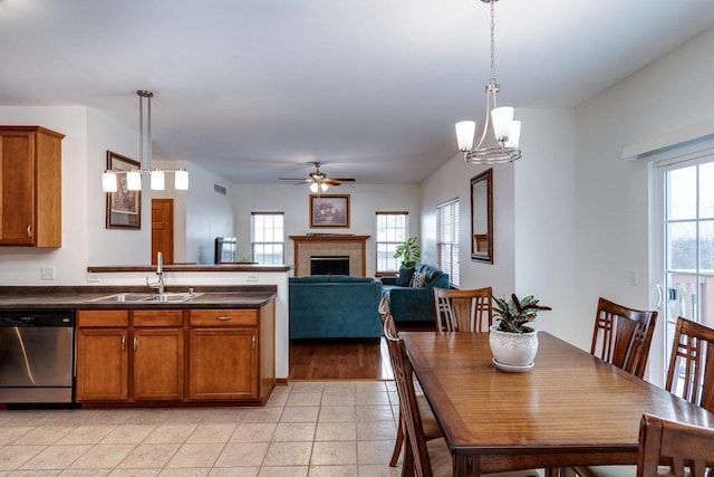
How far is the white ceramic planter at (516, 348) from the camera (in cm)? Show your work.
Opposite edges: (489, 344), (538, 344)
True span ≈ 22.6 cm
Apparent span = 538 - 489 = 49 px
Focal length ≈ 400 px
Depth = focal length * true span / apparent span = 400 * 22.6 / 49 = 184.5 cm
